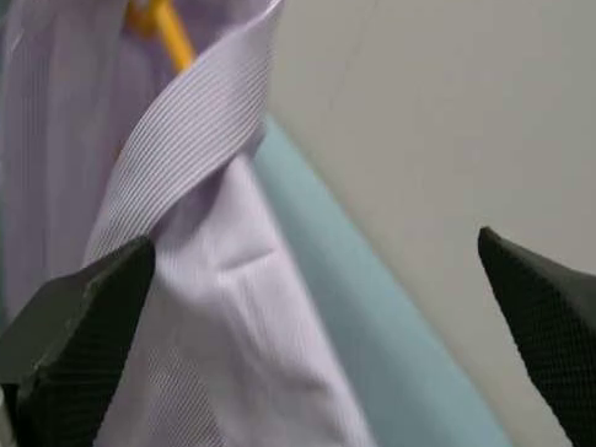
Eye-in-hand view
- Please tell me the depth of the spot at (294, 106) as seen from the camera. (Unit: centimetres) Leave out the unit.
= 88.9
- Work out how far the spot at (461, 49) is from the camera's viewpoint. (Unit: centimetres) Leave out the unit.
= 65.2
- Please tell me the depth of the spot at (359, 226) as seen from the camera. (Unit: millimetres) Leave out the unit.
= 807
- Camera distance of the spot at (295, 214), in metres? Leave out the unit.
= 0.799
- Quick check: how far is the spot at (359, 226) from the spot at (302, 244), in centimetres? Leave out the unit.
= 11.8
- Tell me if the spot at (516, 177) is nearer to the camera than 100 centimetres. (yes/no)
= yes
